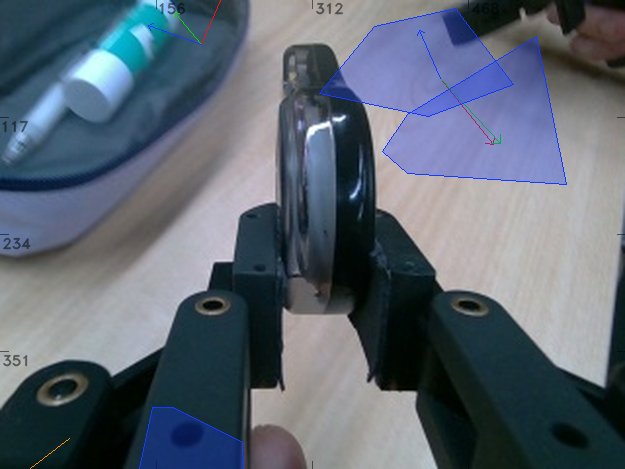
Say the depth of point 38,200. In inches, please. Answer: approximately 5.5 in
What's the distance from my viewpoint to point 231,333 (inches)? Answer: approximately 2.6 in
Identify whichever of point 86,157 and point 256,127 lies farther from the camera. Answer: point 256,127
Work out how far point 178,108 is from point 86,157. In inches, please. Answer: approximately 1.9 in
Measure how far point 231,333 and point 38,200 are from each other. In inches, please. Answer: approximately 4.5 in
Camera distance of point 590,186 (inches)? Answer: approximately 10.2 in
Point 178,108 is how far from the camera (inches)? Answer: approximately 7.6 in
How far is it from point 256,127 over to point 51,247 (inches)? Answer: approximately 4.8 in
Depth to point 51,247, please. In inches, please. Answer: approximately 6.6 in
